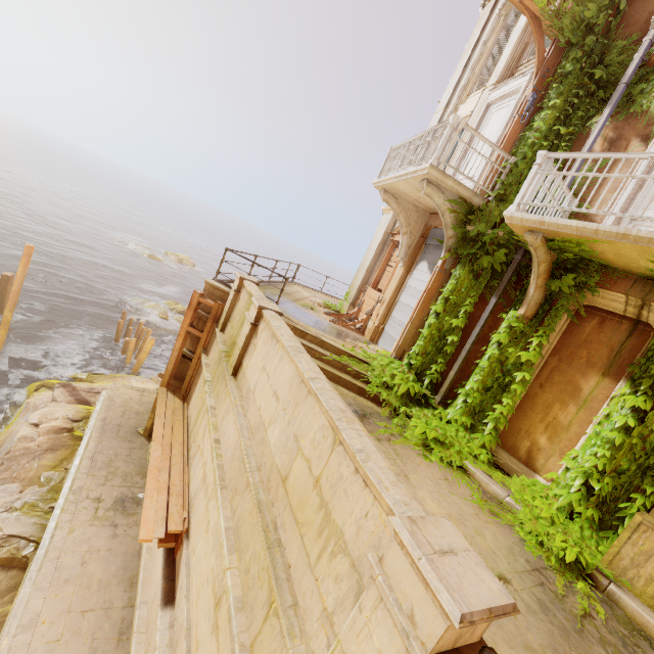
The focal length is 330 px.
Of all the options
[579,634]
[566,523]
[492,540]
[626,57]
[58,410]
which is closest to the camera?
[579,634]

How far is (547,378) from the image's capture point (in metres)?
6.51

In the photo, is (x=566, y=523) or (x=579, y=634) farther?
(x=566, y=523)

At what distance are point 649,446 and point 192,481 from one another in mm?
7853

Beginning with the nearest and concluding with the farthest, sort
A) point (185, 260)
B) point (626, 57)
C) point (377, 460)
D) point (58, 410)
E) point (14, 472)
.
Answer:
point (377, 460), point (626, 57), point (14, 472), point (58, 410), point (185, 260)

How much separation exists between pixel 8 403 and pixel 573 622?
1779 cm

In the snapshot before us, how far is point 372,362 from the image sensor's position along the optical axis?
8391mm

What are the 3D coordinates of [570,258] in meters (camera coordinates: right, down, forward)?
(4.27, -1.21, 5.72)

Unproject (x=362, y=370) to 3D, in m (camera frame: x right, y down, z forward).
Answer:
(0.86, 1.06, 8.00)

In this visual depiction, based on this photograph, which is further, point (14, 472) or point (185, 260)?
point (185, 260)

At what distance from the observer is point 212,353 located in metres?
8.42

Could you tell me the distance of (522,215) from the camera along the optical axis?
18.4 feet

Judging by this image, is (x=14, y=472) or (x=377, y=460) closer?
(x=377, y=460)

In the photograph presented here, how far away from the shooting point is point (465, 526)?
451 centimetres

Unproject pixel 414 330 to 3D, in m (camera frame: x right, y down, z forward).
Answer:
(2.34, 0.10, 8.77)

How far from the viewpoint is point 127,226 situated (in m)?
63.8

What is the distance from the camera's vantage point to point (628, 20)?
22.4 feet

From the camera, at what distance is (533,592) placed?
388cm

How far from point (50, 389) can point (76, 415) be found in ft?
8.97

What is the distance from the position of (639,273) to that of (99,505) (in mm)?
11469

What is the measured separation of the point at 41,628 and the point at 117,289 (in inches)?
1210

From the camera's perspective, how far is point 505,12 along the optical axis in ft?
35.9

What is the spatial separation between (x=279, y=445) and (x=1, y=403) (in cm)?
1589
